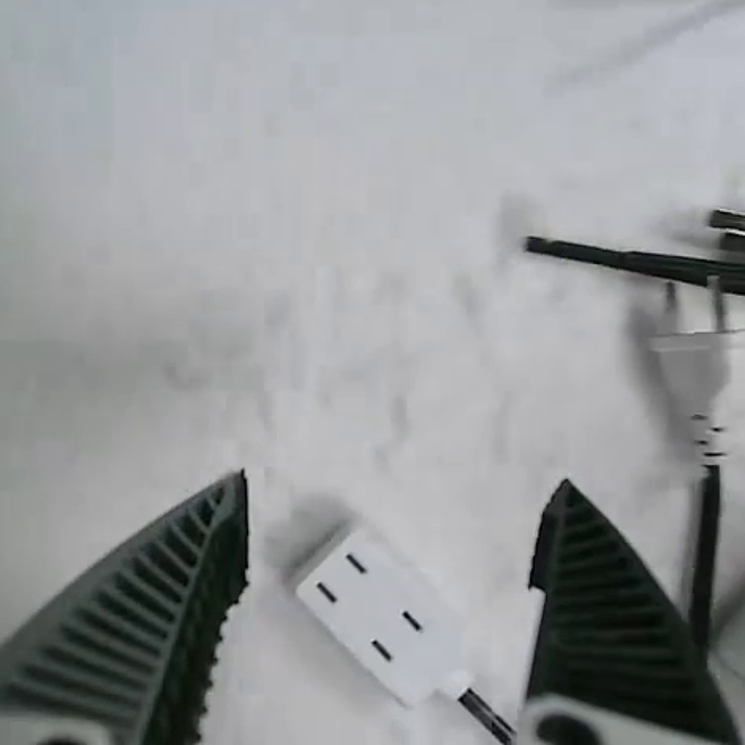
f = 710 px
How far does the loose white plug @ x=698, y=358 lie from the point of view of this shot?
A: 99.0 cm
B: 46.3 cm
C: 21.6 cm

C: 21.6 cm

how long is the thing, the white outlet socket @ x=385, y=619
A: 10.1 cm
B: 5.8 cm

B: 5.8 cm

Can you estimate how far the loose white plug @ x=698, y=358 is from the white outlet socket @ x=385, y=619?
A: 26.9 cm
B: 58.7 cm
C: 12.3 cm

C: 12.3 cm

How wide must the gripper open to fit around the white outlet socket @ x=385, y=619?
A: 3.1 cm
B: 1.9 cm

A: 3.1 cm

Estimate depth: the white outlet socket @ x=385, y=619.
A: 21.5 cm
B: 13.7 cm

A: 21.5 cm

